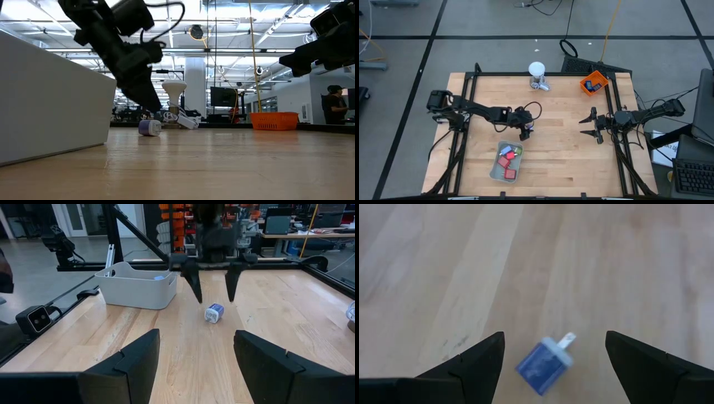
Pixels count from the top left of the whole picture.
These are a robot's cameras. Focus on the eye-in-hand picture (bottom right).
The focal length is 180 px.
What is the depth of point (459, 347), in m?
0.15
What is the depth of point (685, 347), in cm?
16.5
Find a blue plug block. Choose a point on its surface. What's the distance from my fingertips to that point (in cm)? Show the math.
Where the fingertips would meet: pixel (554, 337), depth ≈ 11.0 cm
Blue plug block: pixel (543, 361), depth ≈ 12.6 cm
Ahead = object depth - fingertip depth = 12.6 - 11.0 = 1.6 cm
Right of the fingertips ≈ -0.6 cm
Down from the fingertips ≈ 2.0 cm
Total distance = √(ahead² + right² + down²) = √(1.6² + (-0.6)² + 2.0²) = 2.6 cm
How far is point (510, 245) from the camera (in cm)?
19.4
